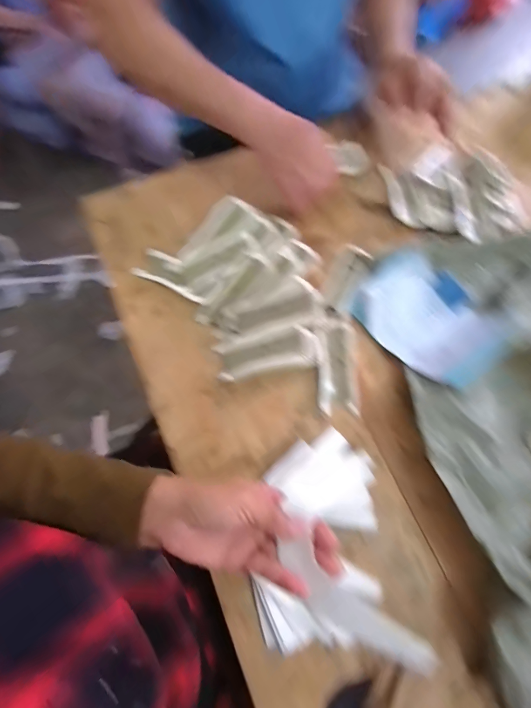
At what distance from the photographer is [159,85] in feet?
1.524

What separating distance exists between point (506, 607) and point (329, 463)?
207 millimetres

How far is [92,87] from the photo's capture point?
112.3 cm

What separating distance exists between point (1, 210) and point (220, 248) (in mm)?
1403

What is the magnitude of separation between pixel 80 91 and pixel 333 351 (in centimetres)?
133.0

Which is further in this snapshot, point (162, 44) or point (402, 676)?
point (162, 44)

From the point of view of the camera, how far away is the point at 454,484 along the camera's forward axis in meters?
0.365

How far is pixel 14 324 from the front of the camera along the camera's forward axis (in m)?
1.199

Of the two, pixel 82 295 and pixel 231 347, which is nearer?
pixel 231 347

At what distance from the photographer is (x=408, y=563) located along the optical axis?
0.374m

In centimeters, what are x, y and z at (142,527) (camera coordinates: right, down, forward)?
(-9.6, 13.6, 26.0)

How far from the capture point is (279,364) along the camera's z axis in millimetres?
423

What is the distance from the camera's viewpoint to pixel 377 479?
1.301ft

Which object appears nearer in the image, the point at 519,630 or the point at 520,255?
the point at 519,630

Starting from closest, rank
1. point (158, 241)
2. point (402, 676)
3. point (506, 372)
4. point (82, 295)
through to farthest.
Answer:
1. point (402, 676)
2. point (506, 372)
3. point (158, 241)
4. point (82, 295)

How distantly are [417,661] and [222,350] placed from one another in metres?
0.382

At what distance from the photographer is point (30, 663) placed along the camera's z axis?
0.163 m

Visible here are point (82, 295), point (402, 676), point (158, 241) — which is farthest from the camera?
point (82, 295)

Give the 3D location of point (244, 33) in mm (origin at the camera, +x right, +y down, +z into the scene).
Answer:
(-34, -512, 530)

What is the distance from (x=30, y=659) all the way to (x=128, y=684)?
65mm

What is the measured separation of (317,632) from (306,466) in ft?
0.540

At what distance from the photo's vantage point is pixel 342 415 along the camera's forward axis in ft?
1.355

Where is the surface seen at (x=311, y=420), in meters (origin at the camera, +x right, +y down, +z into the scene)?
(0.057, 0.083, 0.414)
